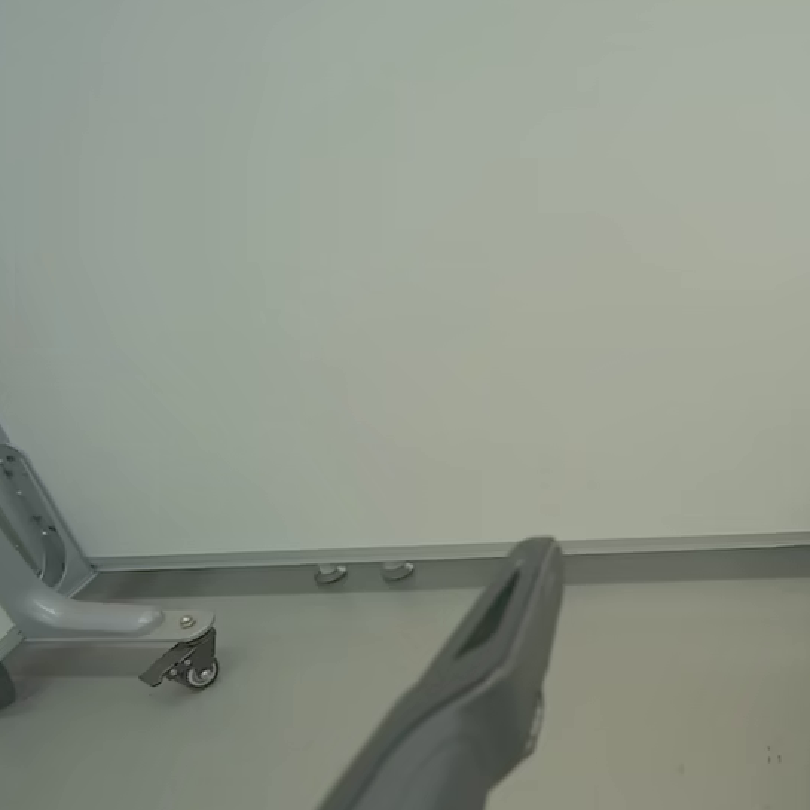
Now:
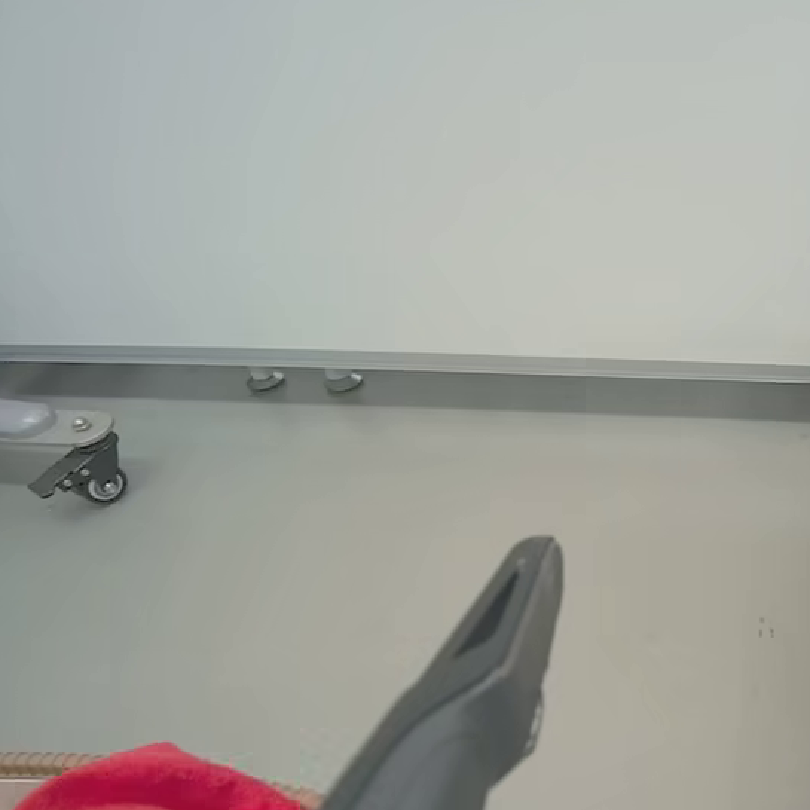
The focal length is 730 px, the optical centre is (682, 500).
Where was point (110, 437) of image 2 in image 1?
[210, 632]
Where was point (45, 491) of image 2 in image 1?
[154, 680]
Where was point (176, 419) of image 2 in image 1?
[253, 612]
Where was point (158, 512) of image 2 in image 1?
[245, 694]
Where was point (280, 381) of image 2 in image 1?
[342, 574]
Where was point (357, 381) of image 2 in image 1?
[410, 570]
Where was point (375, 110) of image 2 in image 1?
[440, 365]
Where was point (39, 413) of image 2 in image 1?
[150, 614]
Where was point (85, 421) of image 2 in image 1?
[191, 619]
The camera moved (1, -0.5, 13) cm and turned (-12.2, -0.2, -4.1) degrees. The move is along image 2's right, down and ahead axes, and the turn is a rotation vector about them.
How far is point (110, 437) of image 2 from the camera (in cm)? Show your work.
In image 1: (210, 632)
Lens distortion: too large to triangulate
Depth ≈ 61.4 cm
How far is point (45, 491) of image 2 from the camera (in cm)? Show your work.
In image 1: (154, 680)
Lens distortion: too large to triangulate
Depth ≈ 58.9 cm
